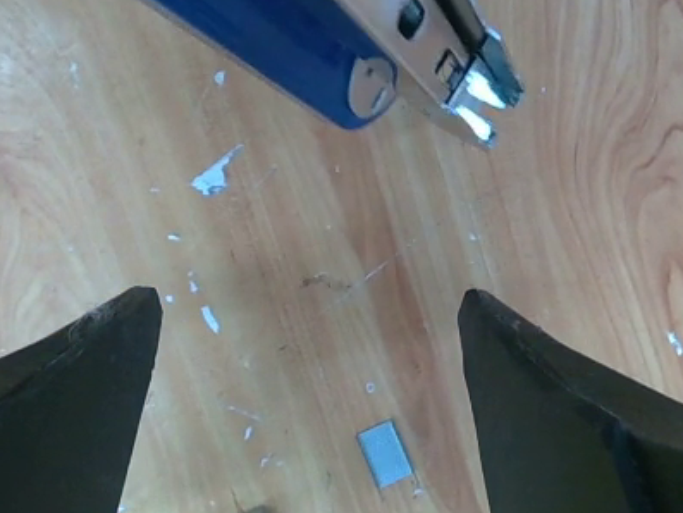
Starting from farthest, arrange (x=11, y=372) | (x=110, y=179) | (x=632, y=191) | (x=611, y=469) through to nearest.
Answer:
(x=632, y=191) → (x=110, y=179) → (x=11, y=372) → (x=611, y=469)

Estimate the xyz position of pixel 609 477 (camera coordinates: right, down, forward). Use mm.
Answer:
(29, 24, 73)

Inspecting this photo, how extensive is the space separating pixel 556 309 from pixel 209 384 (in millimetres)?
112

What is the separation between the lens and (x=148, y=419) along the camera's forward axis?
204mm

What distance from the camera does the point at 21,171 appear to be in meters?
0.185

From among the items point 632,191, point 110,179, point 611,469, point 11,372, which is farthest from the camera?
point 632,191

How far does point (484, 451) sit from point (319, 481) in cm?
9.7

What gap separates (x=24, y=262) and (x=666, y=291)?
0.200 metres

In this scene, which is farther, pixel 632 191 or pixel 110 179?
pixel 632 191

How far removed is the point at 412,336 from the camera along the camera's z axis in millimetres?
211

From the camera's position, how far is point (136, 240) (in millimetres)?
193

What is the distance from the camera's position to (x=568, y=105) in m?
0.203

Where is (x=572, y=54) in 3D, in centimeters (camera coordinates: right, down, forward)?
(7.0, -6.1, 20.0)

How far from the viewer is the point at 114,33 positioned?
18.1 centimetres

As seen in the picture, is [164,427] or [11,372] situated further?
[164,427]

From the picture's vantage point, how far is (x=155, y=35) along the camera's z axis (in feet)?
0.599

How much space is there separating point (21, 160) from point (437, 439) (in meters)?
0.152

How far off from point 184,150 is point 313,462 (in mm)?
105

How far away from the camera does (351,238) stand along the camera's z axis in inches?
7.95

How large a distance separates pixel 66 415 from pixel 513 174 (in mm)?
149

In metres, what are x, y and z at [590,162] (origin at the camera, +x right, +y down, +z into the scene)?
(0.078, -0.029, 0.208)

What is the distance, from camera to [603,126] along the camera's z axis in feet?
0.675

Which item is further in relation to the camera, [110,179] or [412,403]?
[412,403]
